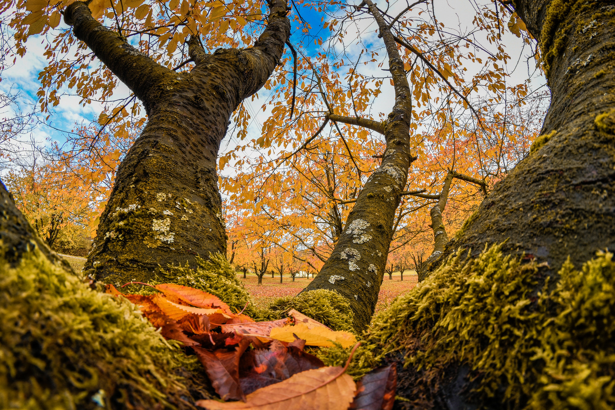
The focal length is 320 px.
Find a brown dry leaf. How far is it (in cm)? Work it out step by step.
Pixel: (313, 335)
Edge pixels: (271, 331), (356, 340)
Span in pixels = sqrt((356 - 271)**2 + (340 - 331)**2) = 85 px
Actual span ~ 9.1 cm
Distance = focal length * actual span / span in pixels = 320 * 9.1 / 85 = 34.3 cm
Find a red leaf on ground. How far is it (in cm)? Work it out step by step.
Pixel: (273, 366)
Edge pixels: (239, 374), (314, 356)
Span in pixels = sqrt((314 - 239)**2 + (374 - 356)**2) = 77 px
Actual span ~ 7.1 cm
Distance = focal length * actual span / span in pixels = 320 * 7.1 / 77 = 29.5 cm
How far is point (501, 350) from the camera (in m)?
0.23
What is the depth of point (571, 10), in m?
0.42
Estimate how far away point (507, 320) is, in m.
0.24
